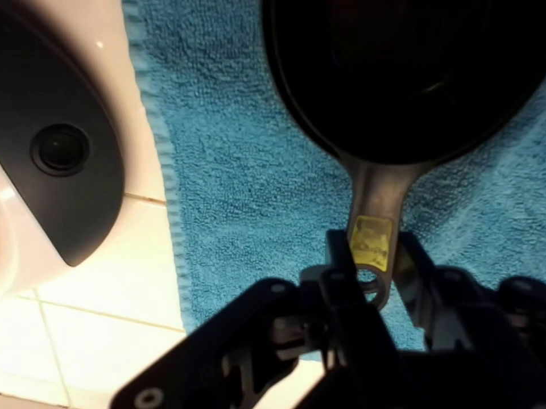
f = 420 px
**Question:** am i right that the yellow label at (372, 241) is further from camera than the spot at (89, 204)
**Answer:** No

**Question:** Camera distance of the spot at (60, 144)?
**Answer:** Looks like 18.5 centimeters.

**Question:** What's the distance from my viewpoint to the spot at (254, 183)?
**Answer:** Close to 21.2 centimeters.

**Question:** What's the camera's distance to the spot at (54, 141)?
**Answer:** Approximately 18.3 centimeters.

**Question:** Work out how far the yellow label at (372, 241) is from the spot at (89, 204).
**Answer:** Roughly 13.7 centimeters in a straight line.

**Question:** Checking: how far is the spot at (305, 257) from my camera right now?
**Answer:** Somewhere near 23.2 centimeters.

